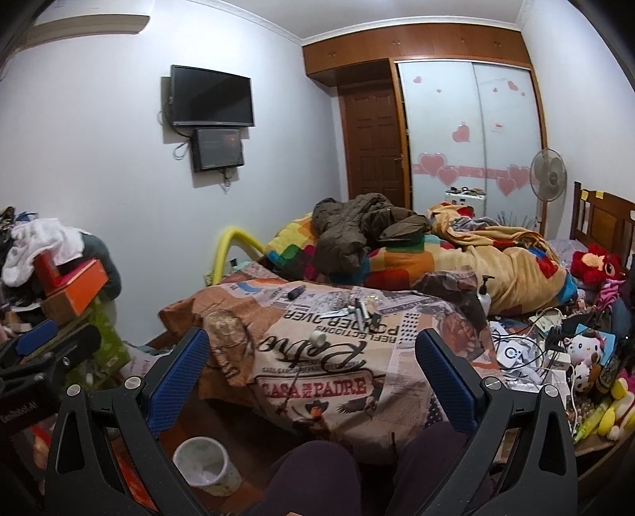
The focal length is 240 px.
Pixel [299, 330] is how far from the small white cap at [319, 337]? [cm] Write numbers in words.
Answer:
nine centimetres
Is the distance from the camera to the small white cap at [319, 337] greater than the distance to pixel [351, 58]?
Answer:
no
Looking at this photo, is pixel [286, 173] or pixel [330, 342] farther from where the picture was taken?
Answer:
pixel [286, 173]
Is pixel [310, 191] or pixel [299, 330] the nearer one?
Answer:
pixel [299, 330]
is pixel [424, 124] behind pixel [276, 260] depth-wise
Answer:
yes
